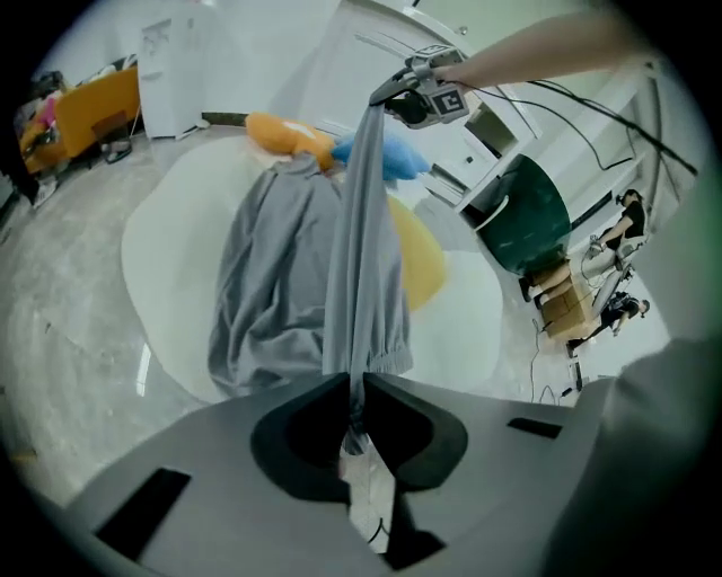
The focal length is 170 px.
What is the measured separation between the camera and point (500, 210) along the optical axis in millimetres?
740

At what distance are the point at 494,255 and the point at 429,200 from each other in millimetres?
1075

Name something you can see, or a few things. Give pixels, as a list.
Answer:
- grey shorts (362, 260)

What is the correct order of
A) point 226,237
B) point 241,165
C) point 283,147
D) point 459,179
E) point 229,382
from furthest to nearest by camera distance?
point 459,179 > point 283,147 > point 241,165 > point 226,237 > point 229,382

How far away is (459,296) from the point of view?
0.32 metres

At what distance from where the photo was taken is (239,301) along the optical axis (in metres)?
0.17

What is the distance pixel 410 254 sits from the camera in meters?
0.30

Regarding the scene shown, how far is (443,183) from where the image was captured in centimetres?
75.2

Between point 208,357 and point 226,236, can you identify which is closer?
point 208,357

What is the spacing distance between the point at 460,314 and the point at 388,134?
545mm

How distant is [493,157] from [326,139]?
79.0cm

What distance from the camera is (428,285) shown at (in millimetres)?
288

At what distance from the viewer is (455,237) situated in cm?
46.6

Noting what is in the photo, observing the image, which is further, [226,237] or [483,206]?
[483,206]

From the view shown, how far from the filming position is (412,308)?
0.26m

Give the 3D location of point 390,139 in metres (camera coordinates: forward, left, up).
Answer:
(0.403, -0.099, 0.450)

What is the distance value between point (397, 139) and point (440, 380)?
627 millimetres

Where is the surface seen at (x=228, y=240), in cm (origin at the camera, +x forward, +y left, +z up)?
(19.6, 17.7, 6.8)
